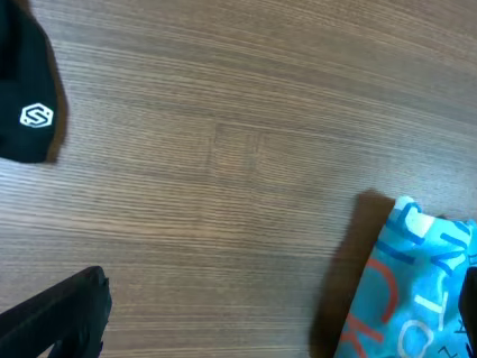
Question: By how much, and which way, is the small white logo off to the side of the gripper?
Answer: Left 17 cm.

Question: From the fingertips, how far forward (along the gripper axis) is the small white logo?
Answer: 16 cm.

